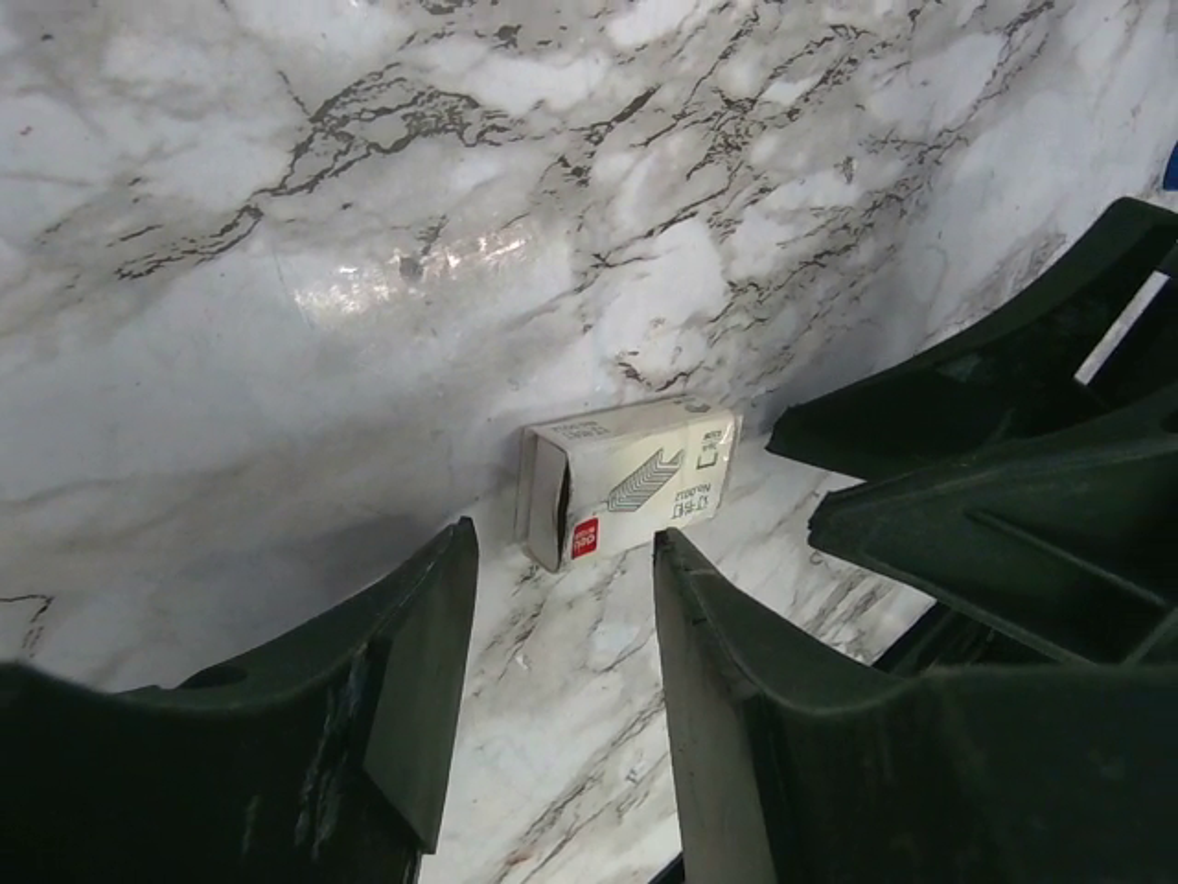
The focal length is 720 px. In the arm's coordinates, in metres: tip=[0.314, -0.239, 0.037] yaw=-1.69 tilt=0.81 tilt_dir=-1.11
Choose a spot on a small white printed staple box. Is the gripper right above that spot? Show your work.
Small white printed staple box: pixel (612, 477)
Where the gripper would land: (537, 524)
Error right in the image ≈ 0.018 m
Error up in the image ≈ 0.006 m
Image right, in the arm's axes = (cos(yaw), sin(yaw)) = (cos(-1.69), sin(-1.69)) = (-0.119, -0.993)
Image up, in the arm's axes = (-sin(yaw), cos(yaw)) = (0.993, -0.119)
Move = error right * image right + error up * image up = 0.018 * (-0.119, -0.993) + 0.006 * (0.993, -0.119) = (0.004, -0.019) m
New position = tip + move = (0.314, -0.239) + (0.004, -0.019) = (0.318, -0.258) m
Distance to move = sqrt(0.004^2 + (-0.019)^2) = 0.019 m
Lined up (within 0.02 m)? 0.019 < 0.02, so yes
